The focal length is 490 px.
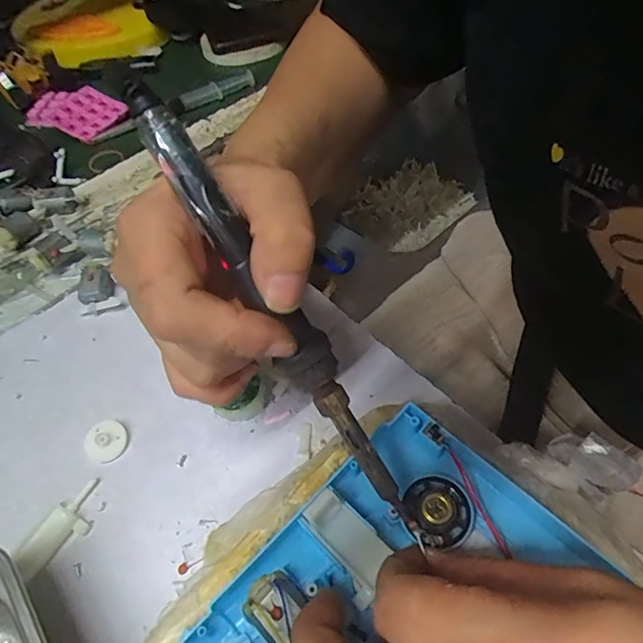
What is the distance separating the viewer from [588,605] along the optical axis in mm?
133

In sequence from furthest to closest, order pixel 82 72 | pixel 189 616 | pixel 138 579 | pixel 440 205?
pixel 440 205 > pixel 82 72 > pixel 138 579 > pixel 189 616

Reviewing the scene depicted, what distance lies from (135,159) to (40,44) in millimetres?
245

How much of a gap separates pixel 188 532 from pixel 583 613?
184 millimetres

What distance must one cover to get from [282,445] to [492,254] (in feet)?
0.736

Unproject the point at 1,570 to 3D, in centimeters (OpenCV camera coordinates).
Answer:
(-13.3, 10.4, 20.5)

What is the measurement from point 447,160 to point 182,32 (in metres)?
0.701

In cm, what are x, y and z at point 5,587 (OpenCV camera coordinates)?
(-13.0, 11.0, 20.3)

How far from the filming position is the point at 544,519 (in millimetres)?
202

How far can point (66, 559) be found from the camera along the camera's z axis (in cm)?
24.4

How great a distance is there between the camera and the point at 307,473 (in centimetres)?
21.7

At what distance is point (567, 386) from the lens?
1.022 ft

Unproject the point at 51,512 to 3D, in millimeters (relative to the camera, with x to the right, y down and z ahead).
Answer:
(-141, 100, 257)

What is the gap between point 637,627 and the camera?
0.408ft

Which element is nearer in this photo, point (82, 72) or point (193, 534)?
point (193, 534)

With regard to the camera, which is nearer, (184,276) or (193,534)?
(184,276)

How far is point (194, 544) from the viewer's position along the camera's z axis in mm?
245

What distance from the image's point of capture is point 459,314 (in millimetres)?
385

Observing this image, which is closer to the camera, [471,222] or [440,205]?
[471,222]

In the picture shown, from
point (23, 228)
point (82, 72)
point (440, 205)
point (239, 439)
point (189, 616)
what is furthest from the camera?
point (440, 205)

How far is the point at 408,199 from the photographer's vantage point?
107.0 cm

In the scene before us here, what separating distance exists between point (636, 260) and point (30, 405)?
32.6 cm

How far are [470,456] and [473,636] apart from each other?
95 mm
